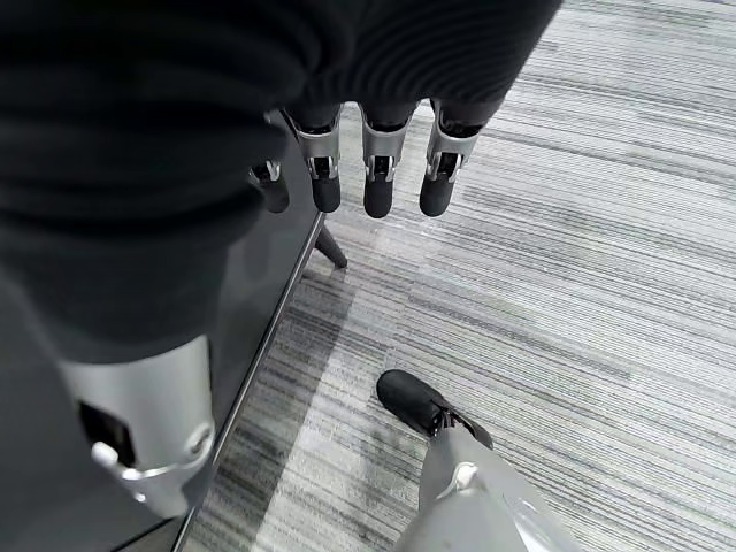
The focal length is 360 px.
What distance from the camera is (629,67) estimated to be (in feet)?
2.031

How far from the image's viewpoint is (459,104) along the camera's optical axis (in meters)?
0.081

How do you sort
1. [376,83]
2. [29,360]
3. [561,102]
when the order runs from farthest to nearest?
[561,102] → [29,360] → [376,83]

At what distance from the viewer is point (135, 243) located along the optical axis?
63mm

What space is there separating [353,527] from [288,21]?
0.620 m

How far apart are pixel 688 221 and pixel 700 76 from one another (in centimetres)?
26.3

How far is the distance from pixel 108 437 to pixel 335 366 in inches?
20.65

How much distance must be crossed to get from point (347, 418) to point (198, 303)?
1.763 ft

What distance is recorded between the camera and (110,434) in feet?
0.282

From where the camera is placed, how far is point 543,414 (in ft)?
1.711

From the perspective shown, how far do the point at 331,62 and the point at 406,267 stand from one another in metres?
0.560

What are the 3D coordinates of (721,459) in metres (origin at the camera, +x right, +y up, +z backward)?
(0.482, -0.216, -0.467)

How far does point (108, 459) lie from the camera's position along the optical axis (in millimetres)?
92

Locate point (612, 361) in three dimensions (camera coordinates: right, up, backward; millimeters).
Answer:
(371, -97, -520)

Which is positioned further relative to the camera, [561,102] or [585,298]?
[561,102]

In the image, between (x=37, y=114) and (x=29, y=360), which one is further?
(x=29, y=360)

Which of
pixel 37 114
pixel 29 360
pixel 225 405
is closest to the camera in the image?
pixel 37 114

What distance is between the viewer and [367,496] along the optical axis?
0.546 metres

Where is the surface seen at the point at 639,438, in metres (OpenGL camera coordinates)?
(0.389, -0.196, -0.492)

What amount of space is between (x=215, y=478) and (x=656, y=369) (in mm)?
682

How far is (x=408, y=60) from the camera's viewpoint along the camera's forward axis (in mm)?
67

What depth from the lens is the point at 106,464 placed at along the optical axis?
3.69 inches

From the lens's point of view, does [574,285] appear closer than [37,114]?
No
